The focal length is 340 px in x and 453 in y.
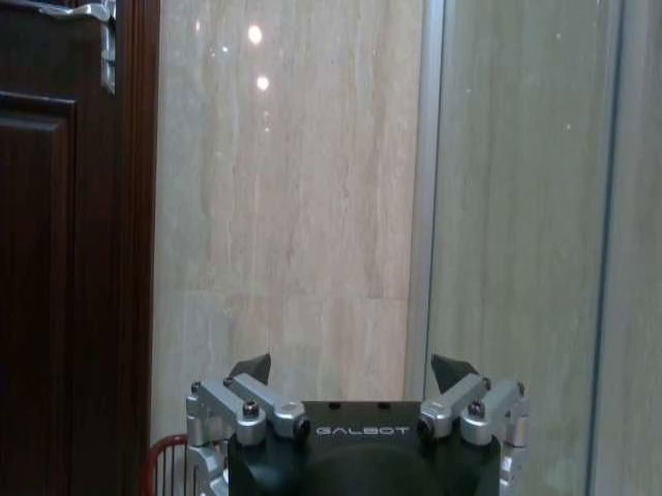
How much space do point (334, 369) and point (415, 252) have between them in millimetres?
212

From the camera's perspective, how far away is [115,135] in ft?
2.23

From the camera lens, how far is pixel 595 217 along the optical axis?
1.011 ft

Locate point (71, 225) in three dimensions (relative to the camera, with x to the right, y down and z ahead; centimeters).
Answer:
(-52.8, -4.0, 66.8)

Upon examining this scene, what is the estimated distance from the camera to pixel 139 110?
0.56 m

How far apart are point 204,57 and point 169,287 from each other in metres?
0.30

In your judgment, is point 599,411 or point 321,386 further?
point 321,386

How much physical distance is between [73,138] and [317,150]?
1.641ft

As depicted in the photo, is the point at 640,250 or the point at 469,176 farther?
the point at 469,176

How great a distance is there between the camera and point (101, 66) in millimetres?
668

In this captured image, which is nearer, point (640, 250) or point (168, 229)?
point (640, 250)

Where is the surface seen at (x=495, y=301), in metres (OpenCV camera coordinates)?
(0.215, 0.048, 0.443)

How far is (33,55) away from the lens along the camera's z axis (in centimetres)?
64.8

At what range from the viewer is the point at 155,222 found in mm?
562

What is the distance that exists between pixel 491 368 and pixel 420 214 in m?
0.23

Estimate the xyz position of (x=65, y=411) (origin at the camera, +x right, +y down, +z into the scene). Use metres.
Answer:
(-0.534, 0.238, 0.659)

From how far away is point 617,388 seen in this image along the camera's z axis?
27.8 cm

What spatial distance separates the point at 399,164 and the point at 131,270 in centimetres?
47.3

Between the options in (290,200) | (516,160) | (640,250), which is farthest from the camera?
(290,200)

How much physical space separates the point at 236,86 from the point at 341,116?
182 mm

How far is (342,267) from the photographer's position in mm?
589

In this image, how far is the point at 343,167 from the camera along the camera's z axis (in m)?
0.58

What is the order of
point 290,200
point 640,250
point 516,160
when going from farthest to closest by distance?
point 290,200, point 516,160, point 640,250
